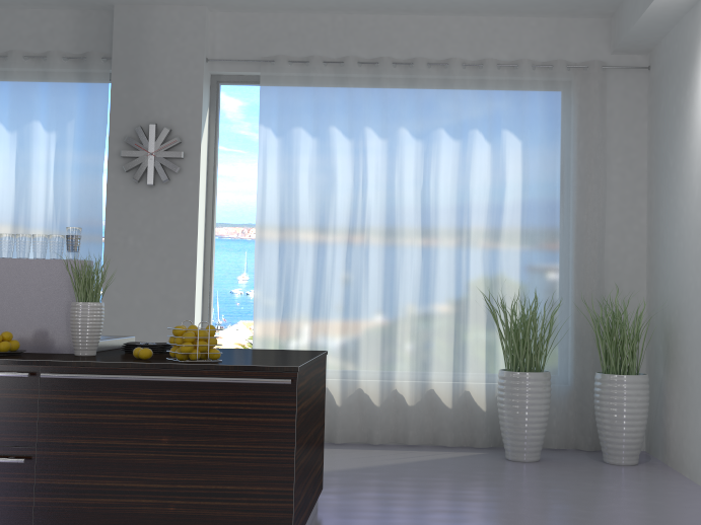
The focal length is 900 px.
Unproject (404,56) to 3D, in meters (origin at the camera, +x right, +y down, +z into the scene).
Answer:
(0.44, -1.70, 7.35)

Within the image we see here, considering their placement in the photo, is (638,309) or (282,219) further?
(282,219)

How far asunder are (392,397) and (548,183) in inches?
83.6

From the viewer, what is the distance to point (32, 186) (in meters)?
7.46

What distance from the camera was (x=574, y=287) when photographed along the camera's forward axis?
23.4 ft

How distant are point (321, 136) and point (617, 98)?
243 cm

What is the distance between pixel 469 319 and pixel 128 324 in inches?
107

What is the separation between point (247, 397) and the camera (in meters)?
3.80

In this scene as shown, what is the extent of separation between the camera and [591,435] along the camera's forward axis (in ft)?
22.9

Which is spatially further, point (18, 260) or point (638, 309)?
point (638, 309)

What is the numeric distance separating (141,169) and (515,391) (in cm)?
340

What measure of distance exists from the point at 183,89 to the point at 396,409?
3.09 meters

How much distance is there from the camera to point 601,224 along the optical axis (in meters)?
7.10

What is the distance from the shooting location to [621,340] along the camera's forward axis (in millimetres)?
6602

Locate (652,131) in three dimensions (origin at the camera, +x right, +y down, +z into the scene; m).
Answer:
(2.40, -1.04, 7.01)

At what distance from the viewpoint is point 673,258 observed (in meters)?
6.40

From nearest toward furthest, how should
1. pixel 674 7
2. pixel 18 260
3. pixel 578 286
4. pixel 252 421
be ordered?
pixel 252 421
pixel 18 260
pixel 674 7
pixel 578 286

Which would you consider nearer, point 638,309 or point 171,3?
point 638,309

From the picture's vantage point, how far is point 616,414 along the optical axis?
20.9 ft

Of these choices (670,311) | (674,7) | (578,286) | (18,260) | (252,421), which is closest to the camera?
(252,421)

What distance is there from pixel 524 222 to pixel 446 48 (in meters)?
1.58

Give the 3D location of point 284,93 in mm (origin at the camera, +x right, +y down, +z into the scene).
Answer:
(-532, -1368, 7299)

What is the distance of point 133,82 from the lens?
7339mm
